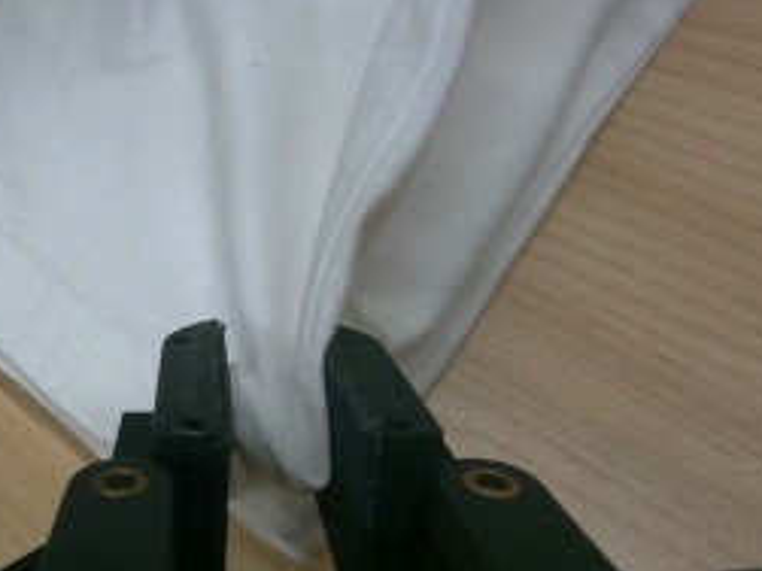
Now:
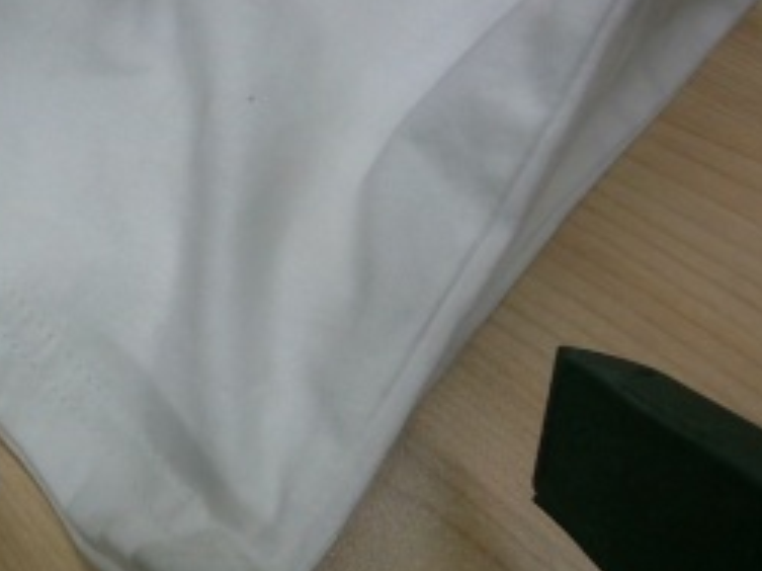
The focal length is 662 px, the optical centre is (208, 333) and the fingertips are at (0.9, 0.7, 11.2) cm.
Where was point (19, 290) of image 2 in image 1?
[69, 278]
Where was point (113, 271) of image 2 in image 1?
[152, 247]
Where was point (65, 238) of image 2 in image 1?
[104, 225]
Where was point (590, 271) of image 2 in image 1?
[629, 189]
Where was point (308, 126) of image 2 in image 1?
[313, 80]
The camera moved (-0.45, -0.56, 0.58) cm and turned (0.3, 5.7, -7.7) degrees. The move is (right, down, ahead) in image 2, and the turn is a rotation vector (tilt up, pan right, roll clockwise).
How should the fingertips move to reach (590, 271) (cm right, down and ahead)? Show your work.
Same point in image 1: (629, 189)
Lens distortion: small
With the camera's turn undone = (629, 189) rotated by (-0.3, -5.7, 7.7) degrees = (556, 251)
Disparity in x = 556 - 590 = -34 px
Pixels from centre = 556 - 208 = 348 px
Depth = (focal length · move right - pixels from centre · move ahead) / disparity = (662 · (-0.45) - 348 · 0.58) / (-34) = (-297.9 - 201.84) / (-34) = -499.74 / (-34) = 14.7 cm
Right of the camera = (x - centre x) · depth / focal length = (590 - 208) · 14.7 / 662 = 8.5 cm
Down from the camera = (y - centre y) · depth / focal length = (271 - 333) · 14.7 / 662 = -1.4 cm
From the fingertips = (right, down, depth) - fingertips = (8.5, -1.4, 14.7) - (0.9, 0.7, 11.2) = (7.6, -2.1, 3.5) cm
If I closed now, would that point be between the fingertips? no
